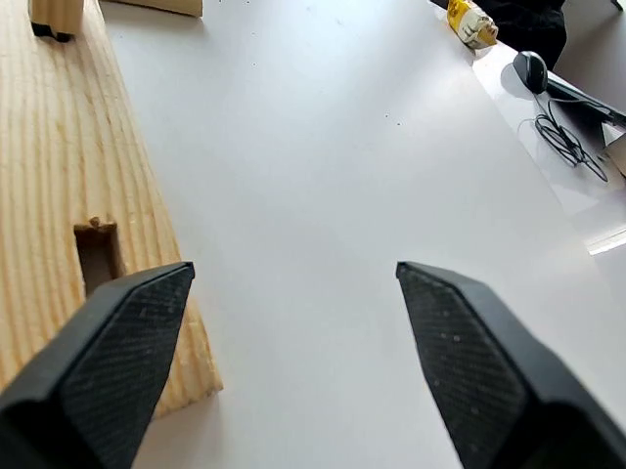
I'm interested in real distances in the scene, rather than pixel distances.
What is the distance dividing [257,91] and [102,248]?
0.494ft

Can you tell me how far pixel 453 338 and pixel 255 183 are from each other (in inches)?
5.27

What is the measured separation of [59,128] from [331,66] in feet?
0.750

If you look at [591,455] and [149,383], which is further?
[149,383]

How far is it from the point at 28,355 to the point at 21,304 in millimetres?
16

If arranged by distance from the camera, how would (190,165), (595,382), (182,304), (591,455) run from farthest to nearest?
(595,382), (190,165), (182,304), (591,455)

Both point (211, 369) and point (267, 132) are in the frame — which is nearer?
point (211, 369)

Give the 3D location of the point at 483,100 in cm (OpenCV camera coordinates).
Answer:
(25.0, -21.1, 41.2)

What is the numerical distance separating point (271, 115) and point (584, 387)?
0.206m

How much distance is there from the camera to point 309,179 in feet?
0.631

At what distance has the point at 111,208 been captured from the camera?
0.112m

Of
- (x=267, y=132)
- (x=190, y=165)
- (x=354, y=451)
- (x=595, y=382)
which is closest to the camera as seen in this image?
(x=354, y=451)

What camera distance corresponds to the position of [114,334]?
0.206 feet

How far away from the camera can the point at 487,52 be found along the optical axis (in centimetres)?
54.4

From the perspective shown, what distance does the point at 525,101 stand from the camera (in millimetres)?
513

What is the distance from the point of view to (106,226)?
0.110 meters

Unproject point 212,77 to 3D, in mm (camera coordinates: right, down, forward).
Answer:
(-59, -114, 195)

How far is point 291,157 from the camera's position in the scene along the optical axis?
19.4 cm

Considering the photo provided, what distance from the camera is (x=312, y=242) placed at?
0.170 m

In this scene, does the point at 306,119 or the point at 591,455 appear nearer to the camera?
the point at 591,455

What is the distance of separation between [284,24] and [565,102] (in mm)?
673

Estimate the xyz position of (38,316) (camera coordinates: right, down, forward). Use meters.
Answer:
(-0.080, 0.019, 0.090)

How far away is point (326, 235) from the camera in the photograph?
17.7cm
